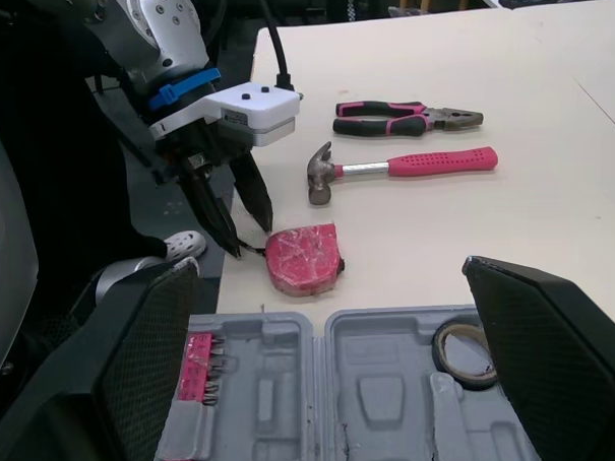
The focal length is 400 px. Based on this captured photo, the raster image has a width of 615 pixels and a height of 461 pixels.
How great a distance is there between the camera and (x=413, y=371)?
0.26 m

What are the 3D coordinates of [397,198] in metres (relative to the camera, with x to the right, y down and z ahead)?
(0.085, -0.030, 0.376)

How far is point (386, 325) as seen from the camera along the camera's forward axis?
279 mm

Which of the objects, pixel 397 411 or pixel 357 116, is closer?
pixel 397 411

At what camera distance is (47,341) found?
0.32 m

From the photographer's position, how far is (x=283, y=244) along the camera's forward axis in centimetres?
32.8

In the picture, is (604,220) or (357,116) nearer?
(604,220)

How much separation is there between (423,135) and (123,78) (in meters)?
0.30

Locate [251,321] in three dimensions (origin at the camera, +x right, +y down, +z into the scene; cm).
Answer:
(-3.9, 6.4, 27.8)

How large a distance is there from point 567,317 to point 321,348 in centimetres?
21.3

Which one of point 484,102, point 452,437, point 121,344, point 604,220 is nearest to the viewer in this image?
point 121,344

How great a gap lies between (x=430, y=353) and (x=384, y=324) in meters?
0.04

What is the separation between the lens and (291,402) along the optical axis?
9.66 inches

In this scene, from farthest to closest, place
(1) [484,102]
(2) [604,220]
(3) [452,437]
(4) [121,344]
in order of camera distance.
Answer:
(1) [484,102], (2) [604,220], (3) [452,437], (4) [121,344]

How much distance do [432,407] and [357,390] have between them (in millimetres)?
46

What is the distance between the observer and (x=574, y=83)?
48.8 centimetres

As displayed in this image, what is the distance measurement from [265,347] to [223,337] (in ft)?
0.11

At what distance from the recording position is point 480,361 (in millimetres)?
256

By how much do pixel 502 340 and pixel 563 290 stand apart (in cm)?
1.9

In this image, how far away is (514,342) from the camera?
81mm

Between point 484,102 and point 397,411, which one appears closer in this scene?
point 397,411

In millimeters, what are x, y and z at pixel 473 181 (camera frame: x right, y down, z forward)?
(160, -48, 383)

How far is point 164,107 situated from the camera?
0.28 metres
